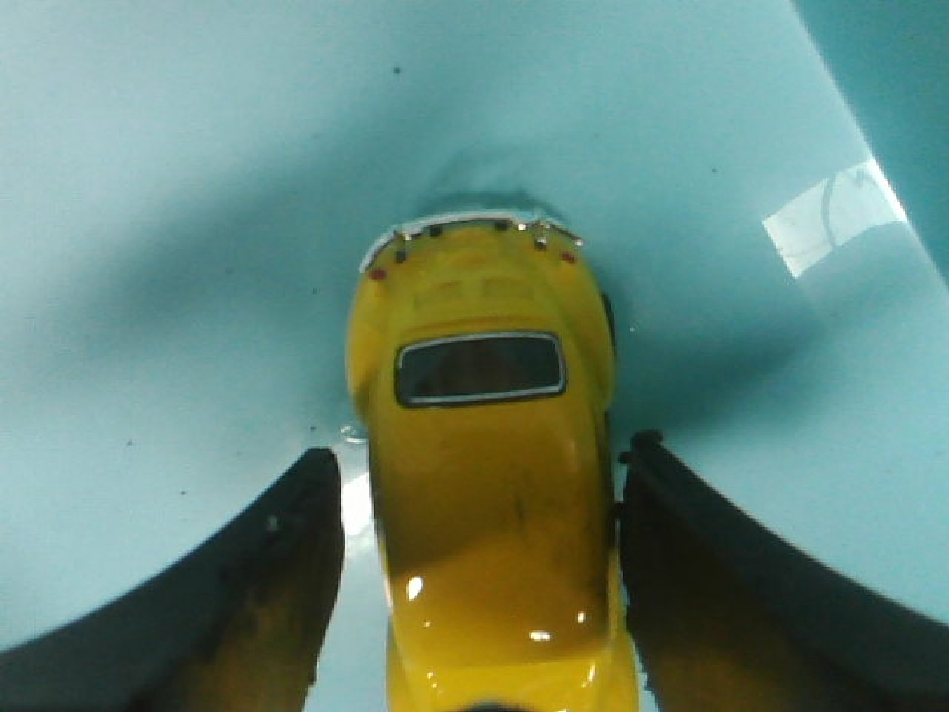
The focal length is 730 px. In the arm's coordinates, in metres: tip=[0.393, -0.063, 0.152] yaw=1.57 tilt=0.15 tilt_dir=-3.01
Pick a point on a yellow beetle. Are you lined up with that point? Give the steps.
Yellow beetle: pixel (482, 364)
Where the gripper would land: (473, 534)
Error right in the picture ≈ 0.000 m
Error up in the picture ≈ 0.028 m
Picture right, in the arm's axes = (cos(yaw), sin(yaw)) = (cos(1.57), sin(1.57)) = (0.001, 1.000)
Picture up, in the arm's axes = (-sin(yaw), cos(yaw)) = (-1.000, 0.001)
Move = error right * picture right + error up * picture up = 0.000 * (0.001, 1.000) + 0.028 * (-1.000, 0.001) = (-0.028, 0.000) m
New position = tip + move = (0.393, -0.063) + (-0.028, 0.000) = (0.365, -0.063) m
Distance to move = sqrt((-0.028)^2 + 0.000^2) = 0.028 m
Lined up (within 0.02 m)? 0.028 >= 0.02, so no
